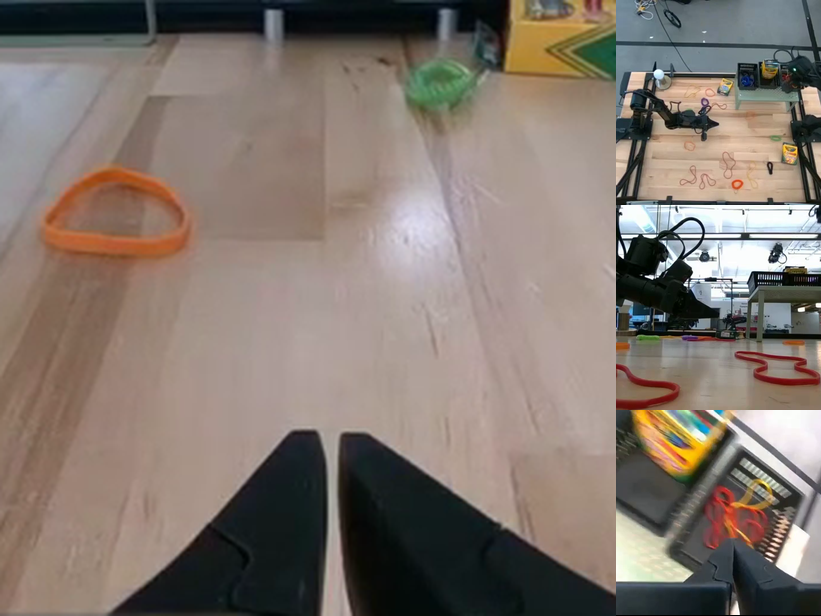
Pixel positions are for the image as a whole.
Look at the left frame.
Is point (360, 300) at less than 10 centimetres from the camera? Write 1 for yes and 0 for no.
0
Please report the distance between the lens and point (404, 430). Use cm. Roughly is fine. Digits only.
20
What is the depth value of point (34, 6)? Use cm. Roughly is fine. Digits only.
50
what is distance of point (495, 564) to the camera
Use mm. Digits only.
67
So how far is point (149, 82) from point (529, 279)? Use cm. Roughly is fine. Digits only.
25
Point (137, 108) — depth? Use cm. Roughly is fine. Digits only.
39
